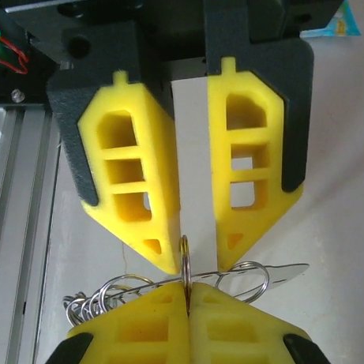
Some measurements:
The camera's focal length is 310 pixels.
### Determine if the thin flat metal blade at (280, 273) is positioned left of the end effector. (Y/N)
N

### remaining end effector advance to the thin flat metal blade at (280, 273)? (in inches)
5.8 inches in the pointing direction.

